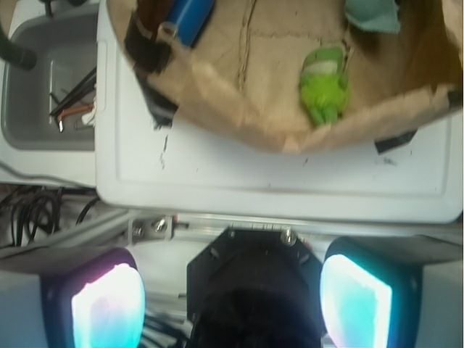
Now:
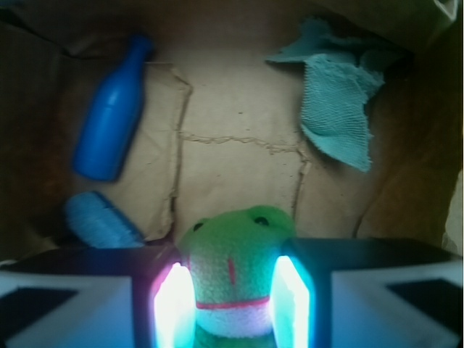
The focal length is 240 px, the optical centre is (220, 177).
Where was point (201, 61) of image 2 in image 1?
out of view
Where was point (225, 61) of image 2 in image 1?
out of view
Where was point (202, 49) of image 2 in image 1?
out of view
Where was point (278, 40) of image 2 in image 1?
out of view
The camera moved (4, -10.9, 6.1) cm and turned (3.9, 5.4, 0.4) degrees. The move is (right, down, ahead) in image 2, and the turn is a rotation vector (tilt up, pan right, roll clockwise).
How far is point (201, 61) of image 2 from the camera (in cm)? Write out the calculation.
Same point in image 1: out of view, so can't triangulate
Estimated depth ≈ 21.6 cm
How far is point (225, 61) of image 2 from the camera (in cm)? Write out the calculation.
Same point in image 1: out of view, so can't triangulate
Estimated depth ≈ 21.6 cm
